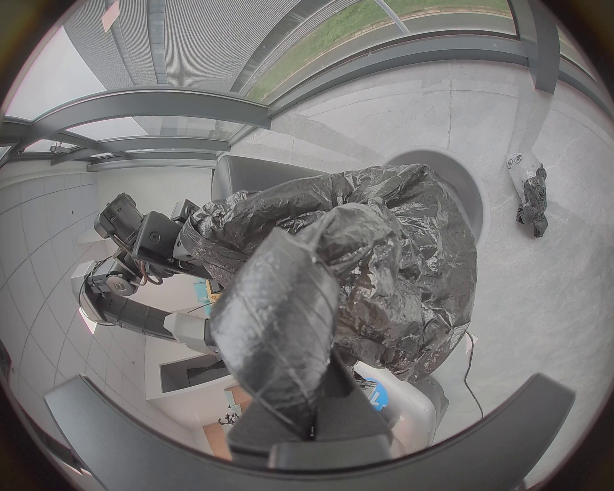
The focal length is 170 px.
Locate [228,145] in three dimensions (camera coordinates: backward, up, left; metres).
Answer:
(-1.934, 1.385, 1.080)

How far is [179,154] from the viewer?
2156mm

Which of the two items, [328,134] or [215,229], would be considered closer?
[215,229]

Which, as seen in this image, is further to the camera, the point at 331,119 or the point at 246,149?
the point at 246,149

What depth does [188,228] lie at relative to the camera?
11.9 cm

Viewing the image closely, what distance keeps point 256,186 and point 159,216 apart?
0.264 m

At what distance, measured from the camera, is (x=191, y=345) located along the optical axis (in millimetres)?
341

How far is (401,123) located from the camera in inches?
16.17

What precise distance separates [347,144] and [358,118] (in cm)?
11.3

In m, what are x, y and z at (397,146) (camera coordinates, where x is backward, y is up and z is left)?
(-0.443, 0.321, -0.292)

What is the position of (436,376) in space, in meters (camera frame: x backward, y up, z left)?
(-0.373, -0.438, -0.435)

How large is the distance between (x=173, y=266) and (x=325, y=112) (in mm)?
840

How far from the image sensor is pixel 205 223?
116 millimetres

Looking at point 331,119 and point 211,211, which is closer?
point 211,211

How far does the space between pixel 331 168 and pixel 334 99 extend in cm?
33.5

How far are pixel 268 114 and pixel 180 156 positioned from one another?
7.371ft

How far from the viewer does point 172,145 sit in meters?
1.540

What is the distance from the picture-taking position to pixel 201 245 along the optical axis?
118 mm

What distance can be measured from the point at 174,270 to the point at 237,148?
2056 mm

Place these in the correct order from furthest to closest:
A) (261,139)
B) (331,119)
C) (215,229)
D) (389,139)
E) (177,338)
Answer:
(261,139) > (331,119) > (389,139) > (177,338) > (215,229)

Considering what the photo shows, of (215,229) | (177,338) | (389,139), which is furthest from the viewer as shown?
(389,139)

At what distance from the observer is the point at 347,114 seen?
1.822 feet

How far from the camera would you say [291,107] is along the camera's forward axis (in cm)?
81.8
